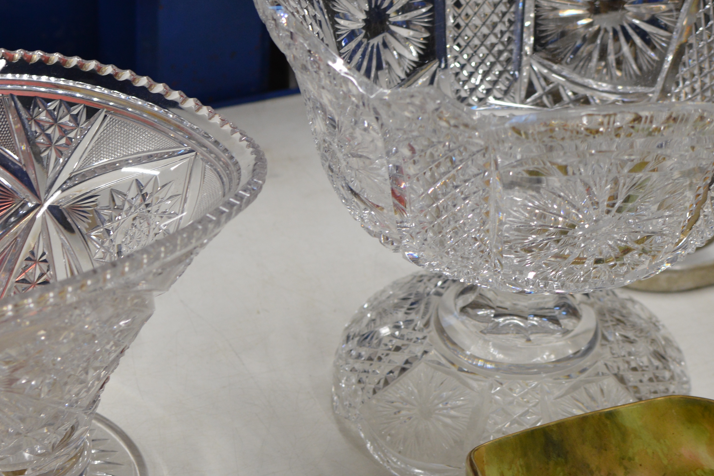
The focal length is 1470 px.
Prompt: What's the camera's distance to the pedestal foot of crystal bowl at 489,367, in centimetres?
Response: Approximately 73.8 centimetres

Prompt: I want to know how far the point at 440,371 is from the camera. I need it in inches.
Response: Approximately 29.6 inches

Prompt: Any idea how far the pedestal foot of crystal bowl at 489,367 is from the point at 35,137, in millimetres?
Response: Approximately 252 millimetres

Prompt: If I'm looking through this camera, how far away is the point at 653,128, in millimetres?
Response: Approximately 600 millimetres

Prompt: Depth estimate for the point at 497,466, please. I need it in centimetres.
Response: Approximately 65.9 centimetres

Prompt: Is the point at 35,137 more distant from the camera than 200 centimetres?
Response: No

